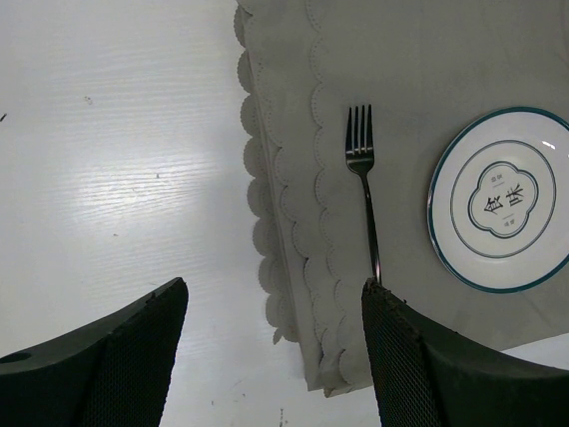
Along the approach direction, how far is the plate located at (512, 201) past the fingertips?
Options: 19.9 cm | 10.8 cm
19.9 cm
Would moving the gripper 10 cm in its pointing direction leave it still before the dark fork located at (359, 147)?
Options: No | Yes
Yes
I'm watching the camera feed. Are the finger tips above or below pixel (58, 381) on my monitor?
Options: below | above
above
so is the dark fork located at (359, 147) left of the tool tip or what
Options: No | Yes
No
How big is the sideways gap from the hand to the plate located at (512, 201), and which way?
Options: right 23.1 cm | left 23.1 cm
right 23.1 cm
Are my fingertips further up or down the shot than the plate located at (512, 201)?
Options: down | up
down
